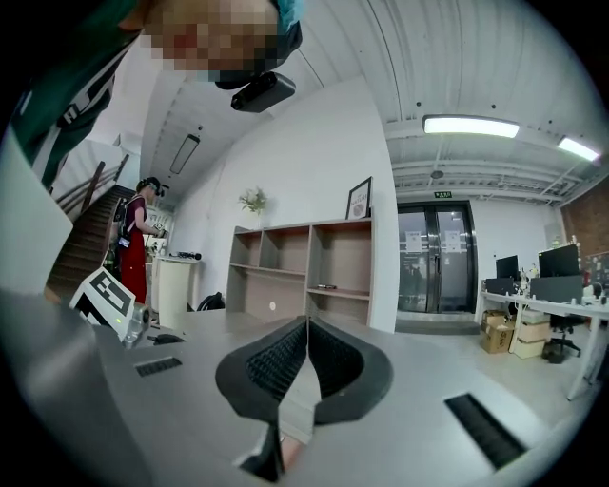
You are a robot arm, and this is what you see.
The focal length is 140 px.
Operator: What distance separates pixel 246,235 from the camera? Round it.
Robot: 3 feet.
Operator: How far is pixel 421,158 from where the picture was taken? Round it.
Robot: 6 feet.
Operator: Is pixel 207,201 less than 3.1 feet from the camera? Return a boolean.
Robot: False
